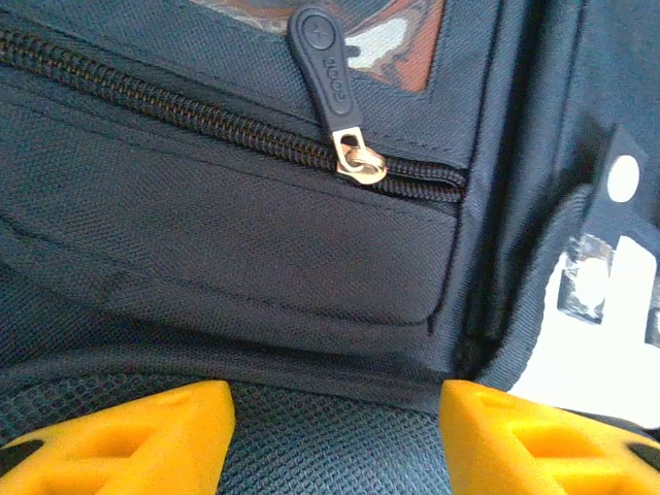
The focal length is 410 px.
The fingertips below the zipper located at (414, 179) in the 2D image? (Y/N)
Y
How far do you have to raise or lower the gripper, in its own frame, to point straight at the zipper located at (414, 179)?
up 41 mm
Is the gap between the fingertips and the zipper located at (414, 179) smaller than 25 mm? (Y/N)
N
